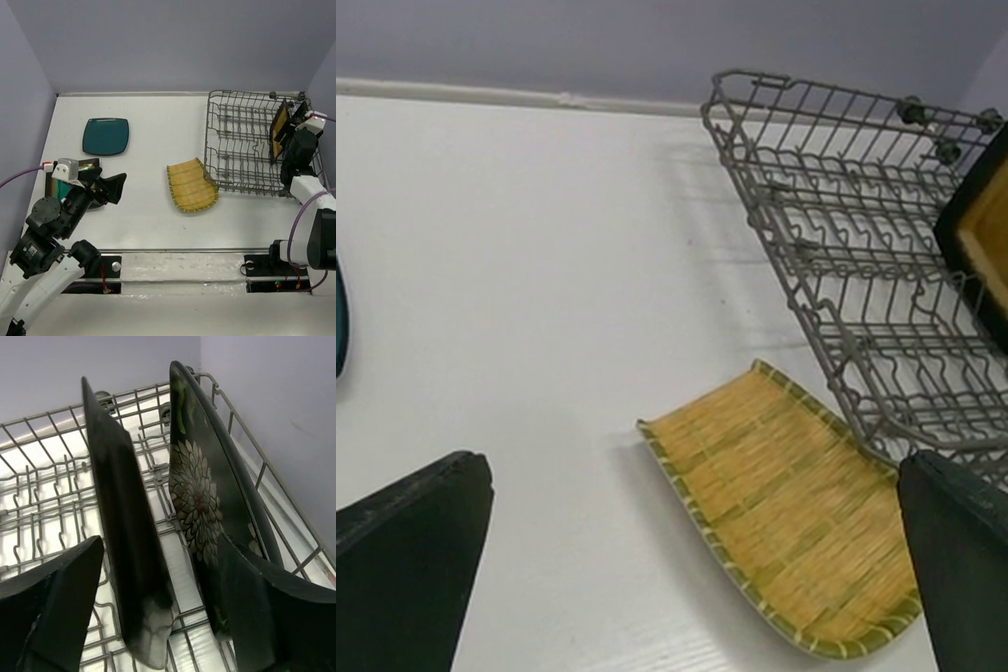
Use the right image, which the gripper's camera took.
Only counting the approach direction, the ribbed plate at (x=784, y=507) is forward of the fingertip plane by 0.178 m.
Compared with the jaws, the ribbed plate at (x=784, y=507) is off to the right.
